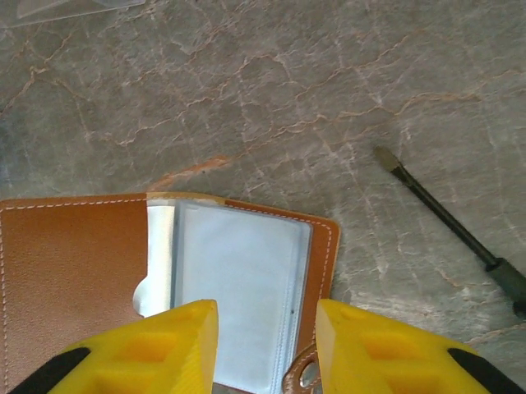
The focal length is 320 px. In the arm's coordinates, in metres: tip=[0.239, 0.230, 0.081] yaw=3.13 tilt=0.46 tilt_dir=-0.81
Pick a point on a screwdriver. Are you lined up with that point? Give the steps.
Screwdriver: pixel (505, 274)
Going straight down, the gripper lands at: (308, 256)
Error right in the picture ≈ 0.077 m
Error up in the picture ≈ 0.000 m
Picture right, in the arm's axes = (cos(yaw), sin(yaw)) = (cos(3.13), sin(3.13)) = (-1.000, 0.012)
Picture up, in the arm's axes = (-sin(yaw), cos(yaw)) = (-0.012, -1.000)
Move = error right · picture right + error up · picture up = 0.077 · (-1.000, 0.012) + 0.000 · (-0.012, -1.000) = (-0.077, 0.001) m
Goal = tip + move = (0.239, 0.230) + (-0.077, 0.001) = (0.162, 0.231) m
Length of the move = √((-0.077)² + 0.001²) = 0.077 m
Lined up (within 0.02 m)? 0.077 ≥ 0.02, so no
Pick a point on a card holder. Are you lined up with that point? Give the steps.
Card holder: pixel (88, 268)
Going straight down, the gripper lands at: (308, 256)
Error right in the picture ≈ -0.094 m
Error up in the picture ≈ -0.005 m
Picture right, in the arm's axes = (cos(yaw), sin(yaw)) = (cos(3.13), sin(3.13)) = (-1.000, 0.012)
Picture up, in the arm's axes = (-sin(yaw), cos(yaw)) = (-0.012, -1.000)
Move = error right · picture right + error up · picture up = -0.094 · (-1.000, 0.012) + (-0.005) · (-0.012, -1.000) = (0.094, 0.004) m
Goal = tip + move = (0.239, 0.230) + (0.094, 0.004) = (0.333, 0.234) m
Length of the move = √(0.094² + 0.004²) = 0.094 m
Lined up (within 0.02 m)? 0.094 ≥ 0.02, so no
